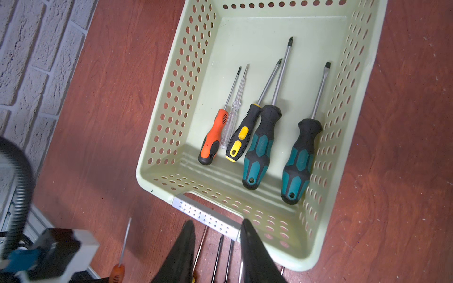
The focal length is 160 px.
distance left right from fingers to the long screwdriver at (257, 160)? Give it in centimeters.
right 4

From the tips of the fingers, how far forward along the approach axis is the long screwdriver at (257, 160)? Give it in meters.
0.11

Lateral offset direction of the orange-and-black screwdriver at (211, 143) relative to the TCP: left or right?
left

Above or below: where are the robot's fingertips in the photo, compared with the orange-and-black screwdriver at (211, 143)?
Below.

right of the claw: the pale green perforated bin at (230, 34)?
Yes.

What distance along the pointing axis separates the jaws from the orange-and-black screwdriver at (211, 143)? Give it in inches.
6

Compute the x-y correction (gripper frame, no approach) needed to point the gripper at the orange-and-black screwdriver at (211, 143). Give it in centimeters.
left 2 / down 2

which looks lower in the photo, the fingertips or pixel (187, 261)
Pixel (187, 261).

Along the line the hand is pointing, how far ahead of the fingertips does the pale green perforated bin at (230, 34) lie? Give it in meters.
0.26

